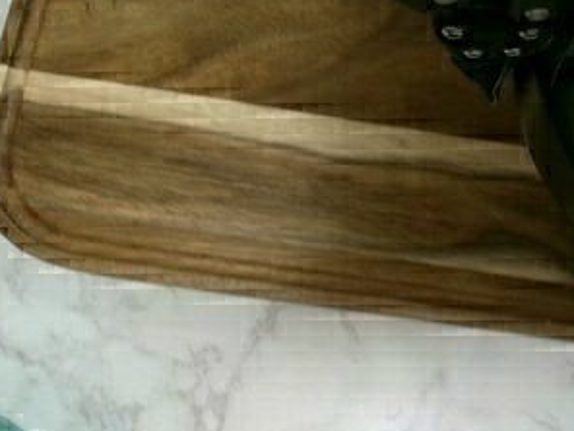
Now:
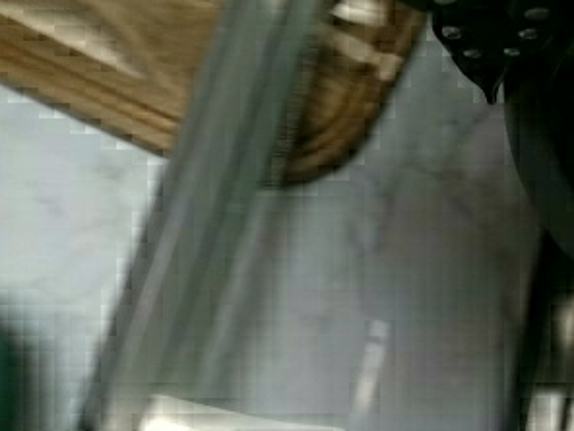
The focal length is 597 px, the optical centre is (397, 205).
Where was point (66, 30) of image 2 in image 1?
[517, 261]
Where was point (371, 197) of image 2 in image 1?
out of view
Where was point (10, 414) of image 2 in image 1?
out of view
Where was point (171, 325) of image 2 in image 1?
out of view
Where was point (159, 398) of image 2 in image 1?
out of view
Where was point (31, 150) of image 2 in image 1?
[514, 379]
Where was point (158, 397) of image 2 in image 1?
out of view
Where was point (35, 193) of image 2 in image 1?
[533, 419]
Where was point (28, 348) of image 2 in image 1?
out of view
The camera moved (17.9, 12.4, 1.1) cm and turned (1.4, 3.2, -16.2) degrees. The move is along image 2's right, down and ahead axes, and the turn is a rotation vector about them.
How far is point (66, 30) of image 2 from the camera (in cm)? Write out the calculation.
Match in image 1: (517, 261)
Lens distortion: small
Corrected for the turn = (517, 261) rotated by (-1.4, -3.2, 16.2) degrees = (461, 301)
Parallax in x = 461 - 66 = 395 px
Pixels from centre = 461 - 397 = 64 px
Depth = (focal length · move right - pixels from centre · move ahead) / parallax = (597 · 17.9 - 64 · 1.1) / 395 = (10686.3 - 70.4) / 395 = 10615.9 / 395 = 26.9 cm
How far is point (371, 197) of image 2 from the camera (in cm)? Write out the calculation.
Match in image 1: out of view, so can't triangulate
Depth by eye ≈ 29.5 cm
